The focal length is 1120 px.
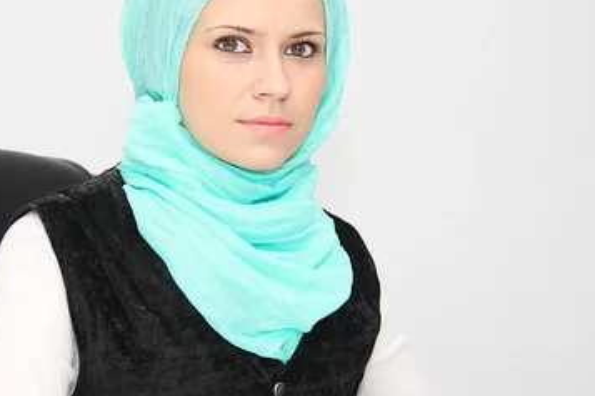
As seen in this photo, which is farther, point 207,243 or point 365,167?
point 365,167

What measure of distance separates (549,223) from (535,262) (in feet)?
0.27

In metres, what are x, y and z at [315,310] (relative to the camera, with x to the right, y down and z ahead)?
(0.02, 0.13, 1.25)

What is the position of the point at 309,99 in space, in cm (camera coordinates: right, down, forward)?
(1, -11, 123)

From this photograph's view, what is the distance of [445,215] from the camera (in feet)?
6.92

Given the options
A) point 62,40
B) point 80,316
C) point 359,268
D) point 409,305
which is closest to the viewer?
point 80,316

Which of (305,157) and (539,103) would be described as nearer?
(305,157)

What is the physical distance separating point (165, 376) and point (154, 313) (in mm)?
68

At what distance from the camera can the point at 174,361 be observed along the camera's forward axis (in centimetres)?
119

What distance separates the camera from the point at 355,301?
1.35 m

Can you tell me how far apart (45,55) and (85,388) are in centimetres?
72

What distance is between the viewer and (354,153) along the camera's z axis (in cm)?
200

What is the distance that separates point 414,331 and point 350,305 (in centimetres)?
78

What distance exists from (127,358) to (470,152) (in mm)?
1116

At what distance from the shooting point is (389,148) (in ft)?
6.69

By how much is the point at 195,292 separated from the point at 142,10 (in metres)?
0.32

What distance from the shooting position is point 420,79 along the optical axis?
6.80ft

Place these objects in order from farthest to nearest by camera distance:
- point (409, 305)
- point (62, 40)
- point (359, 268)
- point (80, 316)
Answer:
1. point (409, 305)
2. point (62, 40)
3. point (359, 268)
4. point (80, 316)

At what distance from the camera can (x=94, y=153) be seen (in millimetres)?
1795

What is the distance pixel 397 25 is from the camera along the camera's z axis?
204cm

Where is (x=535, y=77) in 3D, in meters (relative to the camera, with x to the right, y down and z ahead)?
(0.47, -0.24, 2.19)

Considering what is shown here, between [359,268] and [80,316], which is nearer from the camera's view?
[80,316]

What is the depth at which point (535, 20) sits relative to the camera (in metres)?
2.19
